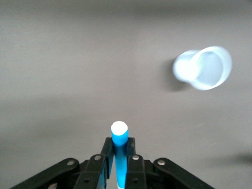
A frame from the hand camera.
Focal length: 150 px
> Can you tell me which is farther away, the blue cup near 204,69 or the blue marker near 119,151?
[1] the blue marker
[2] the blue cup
2
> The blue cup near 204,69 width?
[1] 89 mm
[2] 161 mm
1
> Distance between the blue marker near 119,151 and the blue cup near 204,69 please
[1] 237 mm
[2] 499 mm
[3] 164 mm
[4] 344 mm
4
